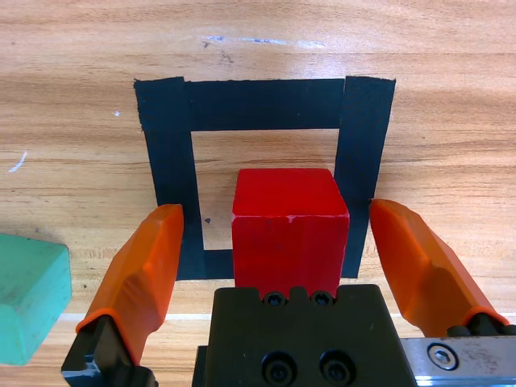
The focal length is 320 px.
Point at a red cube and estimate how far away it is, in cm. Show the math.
Position in the image: (289, 228)
Opposite edges: (232, 233), (347, 233)
Span in pixels = 347 - 232 = 115 px
True span ≈ 3.9 cm
Depth = focal length · true span / span in pixels = 320 · 3.9 / 115 = 10.9 cm
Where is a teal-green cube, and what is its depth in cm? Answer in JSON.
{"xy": [28, 295], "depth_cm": 13.5}
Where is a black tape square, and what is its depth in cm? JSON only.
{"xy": [266, 105], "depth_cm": 12.8}
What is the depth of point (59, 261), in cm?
15.5
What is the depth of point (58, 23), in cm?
11.5
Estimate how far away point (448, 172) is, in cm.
14.2
